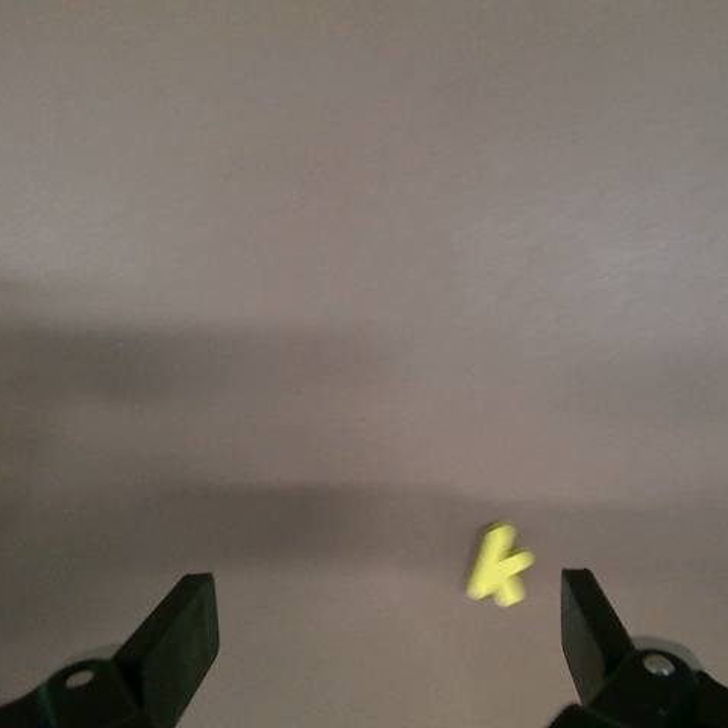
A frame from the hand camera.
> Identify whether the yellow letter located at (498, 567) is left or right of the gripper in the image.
I'd say right.
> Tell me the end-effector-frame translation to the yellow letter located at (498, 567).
It's 0.043 m to the right, 0.044 m down and 0.099 m forward.
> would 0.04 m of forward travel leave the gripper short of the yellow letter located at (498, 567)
Yep
